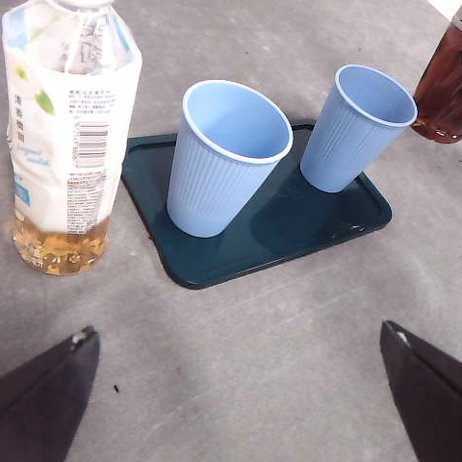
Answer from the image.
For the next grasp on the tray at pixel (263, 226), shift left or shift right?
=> Right
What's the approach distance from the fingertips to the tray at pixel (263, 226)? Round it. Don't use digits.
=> Twenty-eight centimetres
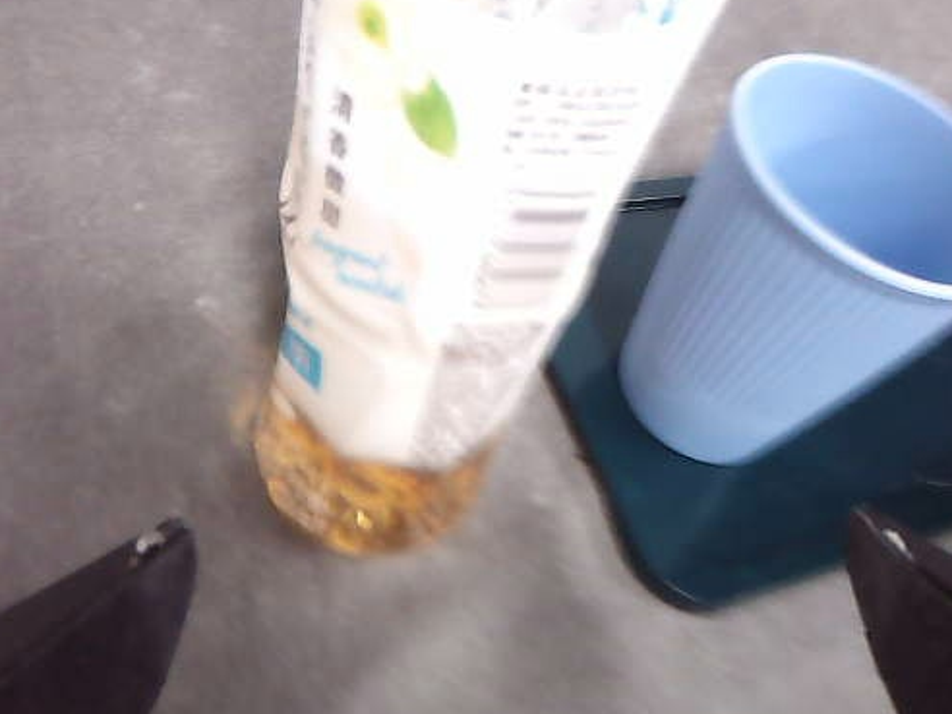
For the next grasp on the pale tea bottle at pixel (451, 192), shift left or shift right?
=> Left
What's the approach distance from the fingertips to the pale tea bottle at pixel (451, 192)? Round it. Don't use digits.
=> Three centimetres
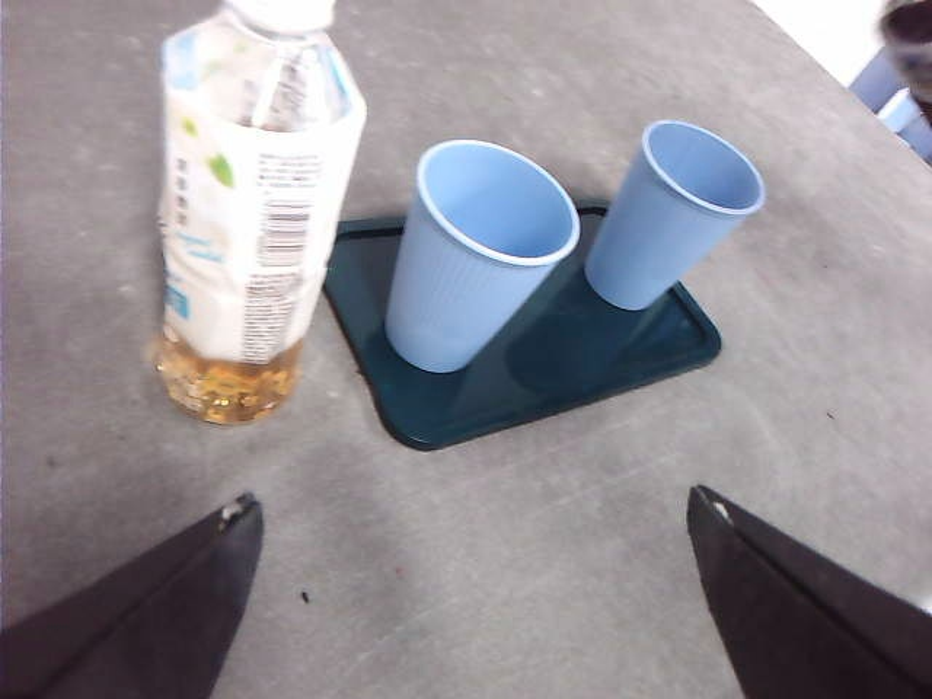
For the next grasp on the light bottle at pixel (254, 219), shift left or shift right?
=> Left
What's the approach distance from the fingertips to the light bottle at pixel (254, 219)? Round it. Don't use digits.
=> Twelve centimetres
